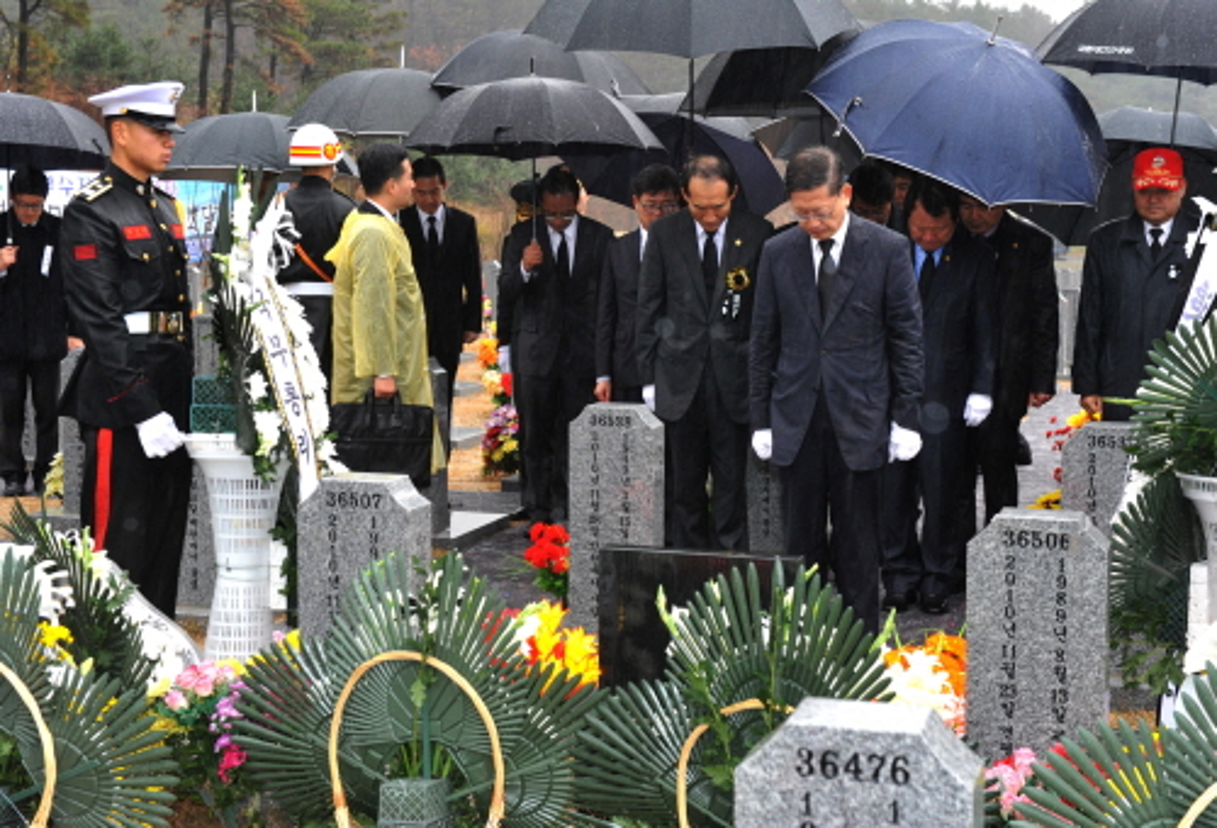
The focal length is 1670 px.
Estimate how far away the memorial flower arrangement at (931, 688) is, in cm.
489.1
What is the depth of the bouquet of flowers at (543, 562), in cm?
688.3
